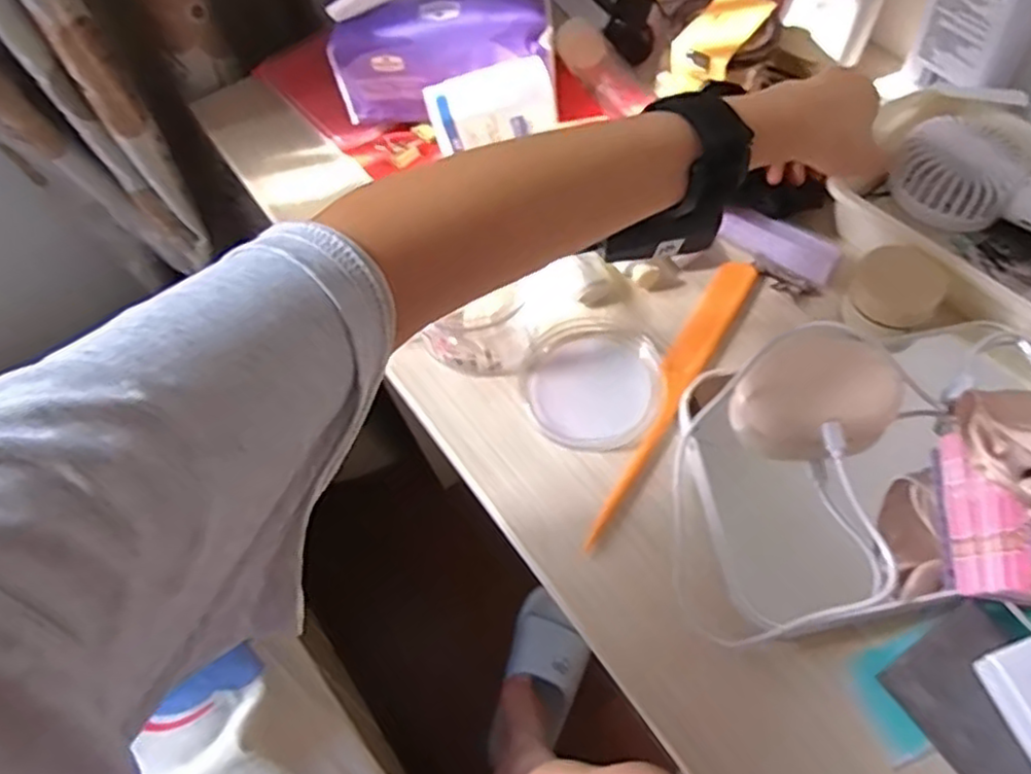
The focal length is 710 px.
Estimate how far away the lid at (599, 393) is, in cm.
43.1
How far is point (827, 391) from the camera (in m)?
0.37
